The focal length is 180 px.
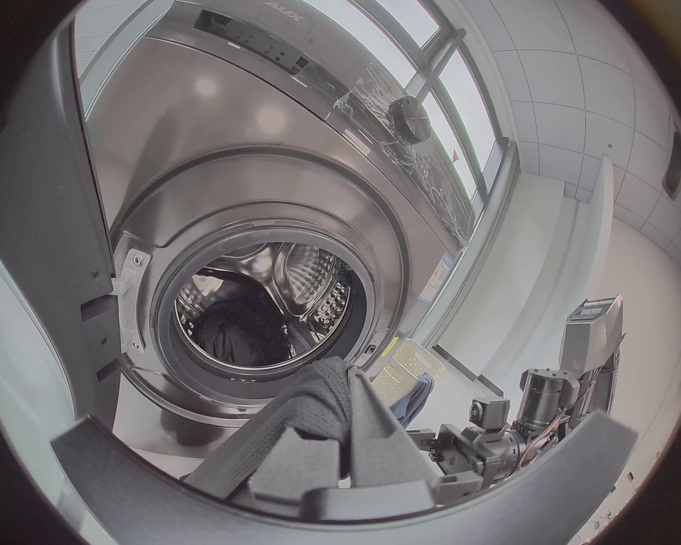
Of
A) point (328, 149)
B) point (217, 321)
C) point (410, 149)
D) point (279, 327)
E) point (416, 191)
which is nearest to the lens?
point (328, 149)

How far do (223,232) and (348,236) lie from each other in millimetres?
138

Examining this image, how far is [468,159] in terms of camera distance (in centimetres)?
144.2

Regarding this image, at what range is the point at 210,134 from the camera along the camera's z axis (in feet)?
0.36

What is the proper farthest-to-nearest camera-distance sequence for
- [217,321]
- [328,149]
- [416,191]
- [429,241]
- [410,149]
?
1. [217,321]
2. [429,241]
3. [416,191]
4. [410,149]
5. [328,149]

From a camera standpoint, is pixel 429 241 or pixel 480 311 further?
pixel 480 311

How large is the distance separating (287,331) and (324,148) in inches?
19.93

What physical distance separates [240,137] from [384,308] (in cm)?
31.4

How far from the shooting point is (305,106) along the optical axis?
13.0 cm

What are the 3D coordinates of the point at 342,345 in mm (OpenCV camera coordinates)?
(3, 144, 344)

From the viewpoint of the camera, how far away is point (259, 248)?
0.44 metres

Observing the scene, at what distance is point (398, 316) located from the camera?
34.7cm

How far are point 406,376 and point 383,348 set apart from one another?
335 millimetres

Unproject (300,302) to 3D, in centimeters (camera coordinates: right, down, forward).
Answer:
(-13.2, 10.0, 59.3)

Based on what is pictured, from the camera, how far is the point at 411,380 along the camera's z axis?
1.859 feet

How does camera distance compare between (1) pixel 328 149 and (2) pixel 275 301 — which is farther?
(2) pixel 275 301

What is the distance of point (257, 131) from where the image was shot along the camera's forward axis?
4.94 inches

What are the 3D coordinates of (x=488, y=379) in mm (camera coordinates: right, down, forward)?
(1835, 1337, 1688)

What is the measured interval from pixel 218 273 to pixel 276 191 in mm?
369

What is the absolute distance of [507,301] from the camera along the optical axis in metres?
1.66

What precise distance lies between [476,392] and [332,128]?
95.61 inches

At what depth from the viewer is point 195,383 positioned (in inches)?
7.78

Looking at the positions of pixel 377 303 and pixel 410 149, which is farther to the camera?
pixel 377 303
